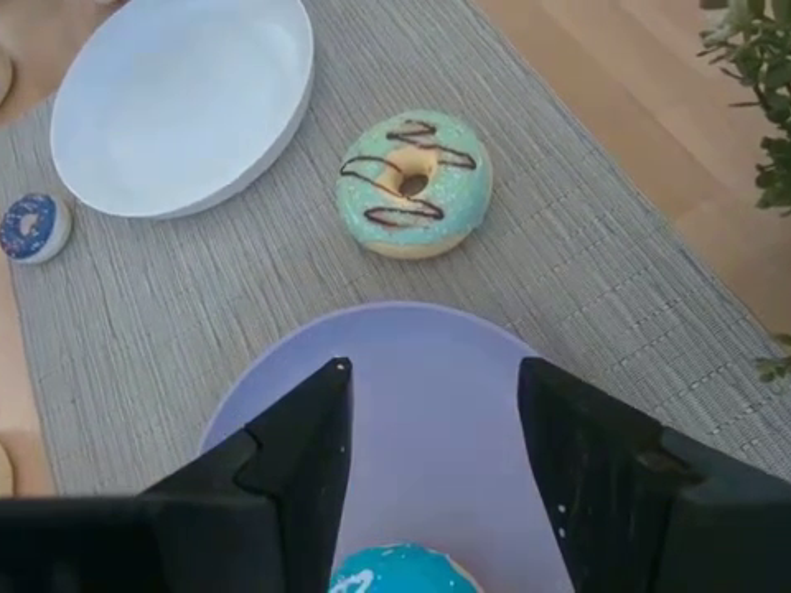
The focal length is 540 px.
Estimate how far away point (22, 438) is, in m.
0.324
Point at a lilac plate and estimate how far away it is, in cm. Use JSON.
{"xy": [442, 494], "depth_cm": 24.9}
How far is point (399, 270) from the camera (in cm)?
29.6
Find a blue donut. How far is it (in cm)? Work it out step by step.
Location: (28, 224)
Edge pixels: (4, 251), (55, 199)
Span in pixels = √((55 − 4)² + (251 − 199)²) = 73 px
Physical span ≈ 4.9 cm
Depth = focal length × physical span / span in pixels = 540 × 4.9 / 73 = 36.2 cm
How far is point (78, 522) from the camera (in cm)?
3.5
